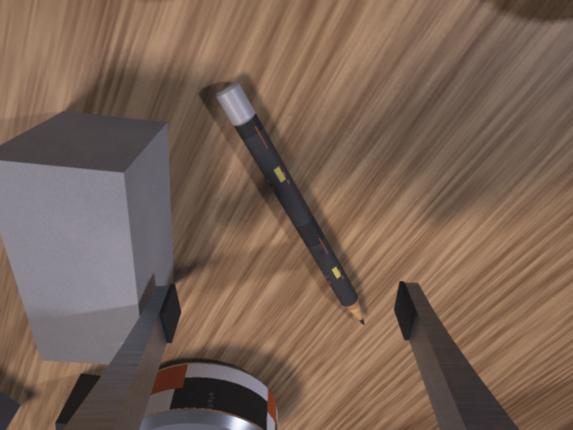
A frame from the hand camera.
Q: Based on the wrist camera image, which vertical direction must the end effector shift to point directly at the pen seen at <287, 193>? Tell me briefly.
Direction: up.
In a straight line, how far is the block seen at <87, 228> from the fingertips? Tell me briefly.
0.069 meters in a straight line.
Which is nearer to the fingertips of the gripper, the spot at pixel <541, 416> or the spot at pixel <559, 209>? Answer in a sentence.
My pick is the spot at pixel <559, 209>.
gripper has to go right for the spot at pixel <198, 63>?
no
How far in the gripper's pointing direction does the pen seen at <287, 193> lie beyond the fingertips? Answer in a sentence.
The pen seen at <287, 193> is 0.028 meters ahead.
Distance the end effector must still advance to draw even with the spot at pixel <198, 63>? Tell me briefly.
0.038 meters ahead.
Which one, up or down in the camera frame, makes the tool point straight at the spot at pixel <198, 63>? Answer in a sentence.
It's up.
